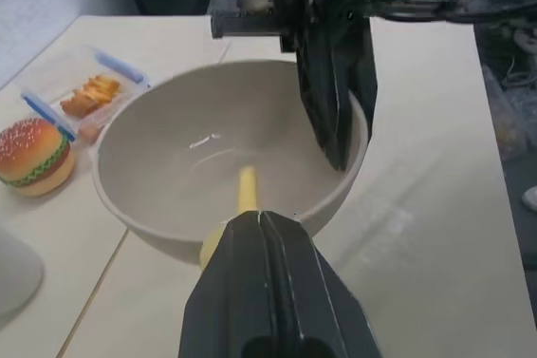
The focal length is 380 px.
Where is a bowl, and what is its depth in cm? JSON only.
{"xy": [173, 151], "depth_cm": 22.9}
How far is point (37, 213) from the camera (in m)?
0.449
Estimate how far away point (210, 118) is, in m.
0.232
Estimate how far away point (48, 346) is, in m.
0.335
